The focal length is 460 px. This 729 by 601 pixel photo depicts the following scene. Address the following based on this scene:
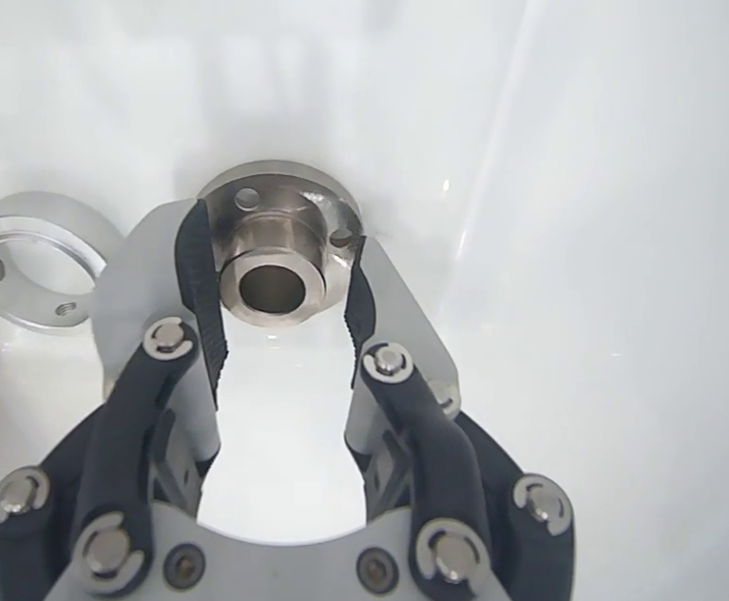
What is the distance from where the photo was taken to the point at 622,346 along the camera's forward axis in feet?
0.639

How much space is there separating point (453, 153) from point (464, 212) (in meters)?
0.021

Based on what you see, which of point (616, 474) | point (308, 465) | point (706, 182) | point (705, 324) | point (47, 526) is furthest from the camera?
point (616, 474)

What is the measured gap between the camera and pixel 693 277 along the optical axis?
0.173m

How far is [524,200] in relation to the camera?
143 mm

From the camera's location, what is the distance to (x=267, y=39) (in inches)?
3.92

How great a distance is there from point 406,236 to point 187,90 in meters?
0.078

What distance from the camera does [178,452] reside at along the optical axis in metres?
0.080

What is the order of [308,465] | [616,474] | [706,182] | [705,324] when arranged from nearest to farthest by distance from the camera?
[706,182] < [705,324] < [308,465] < [616,474]

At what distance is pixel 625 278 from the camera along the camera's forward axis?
17.0 centimetres

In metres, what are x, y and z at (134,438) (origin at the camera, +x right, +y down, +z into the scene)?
(-0.036, 0.022, 0.069)

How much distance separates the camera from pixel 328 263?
0.425 feet

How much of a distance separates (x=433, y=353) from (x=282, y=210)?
0.053 m

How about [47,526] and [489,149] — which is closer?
[47,526]

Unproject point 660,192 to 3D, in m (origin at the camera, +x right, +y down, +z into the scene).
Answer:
(0.088, -0.033, 0.148)

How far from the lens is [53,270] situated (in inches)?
4.99

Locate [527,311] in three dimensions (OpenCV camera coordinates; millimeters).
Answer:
(58, 3, 176)

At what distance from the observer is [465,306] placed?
17.1 centimetres

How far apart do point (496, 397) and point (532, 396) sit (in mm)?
15

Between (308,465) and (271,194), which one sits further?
(308,465)

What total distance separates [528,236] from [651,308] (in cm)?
6.3

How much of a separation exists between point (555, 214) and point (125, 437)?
134mm

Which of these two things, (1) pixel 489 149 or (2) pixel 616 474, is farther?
(2) pixel 616 474
